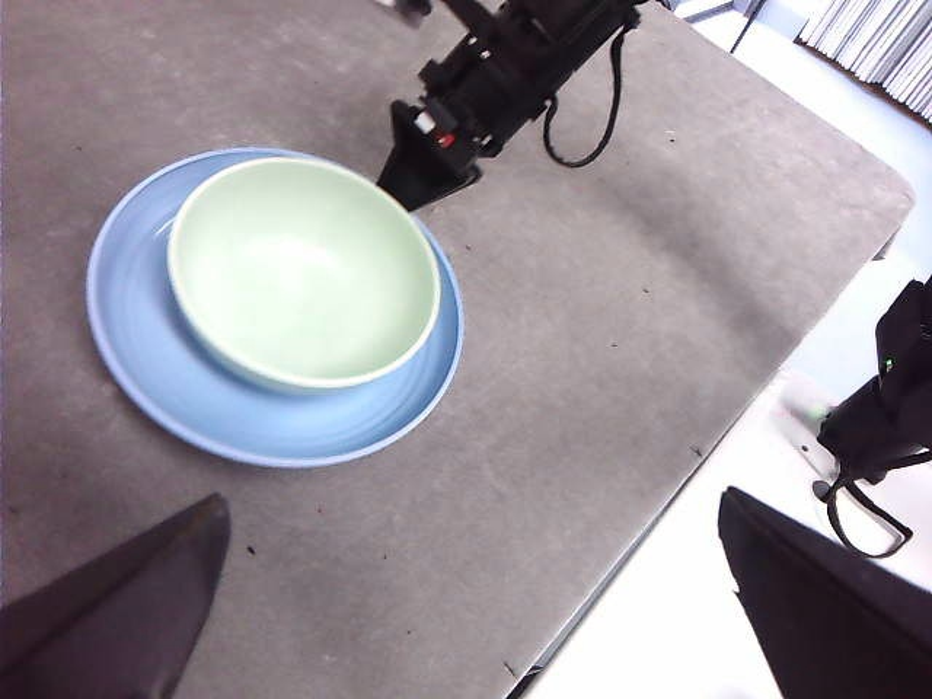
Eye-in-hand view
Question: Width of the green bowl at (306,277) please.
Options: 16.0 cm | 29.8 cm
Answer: 16.0 cm

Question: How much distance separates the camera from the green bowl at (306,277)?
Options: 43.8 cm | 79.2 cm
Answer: 43.8 cm

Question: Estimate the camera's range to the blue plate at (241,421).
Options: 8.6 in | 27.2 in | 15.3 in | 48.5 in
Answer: 15.3 in

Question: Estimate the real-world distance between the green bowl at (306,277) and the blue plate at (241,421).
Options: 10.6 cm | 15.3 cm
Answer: 10.6 cm

